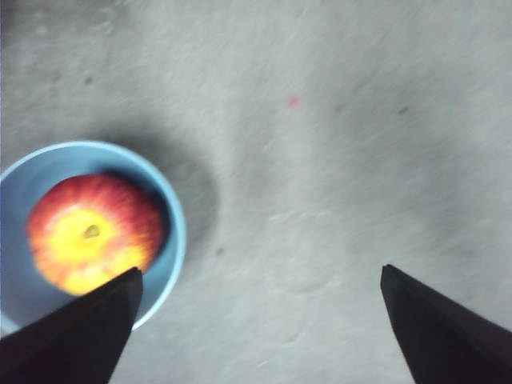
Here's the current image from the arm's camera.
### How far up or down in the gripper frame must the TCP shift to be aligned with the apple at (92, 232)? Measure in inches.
down by 0.9

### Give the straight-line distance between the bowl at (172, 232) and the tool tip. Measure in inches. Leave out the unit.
5.1

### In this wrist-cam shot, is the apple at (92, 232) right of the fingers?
No.

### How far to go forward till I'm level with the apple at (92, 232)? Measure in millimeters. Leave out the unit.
77

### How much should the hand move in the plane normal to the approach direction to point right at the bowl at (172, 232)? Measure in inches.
left by 2.4, down by 1.5

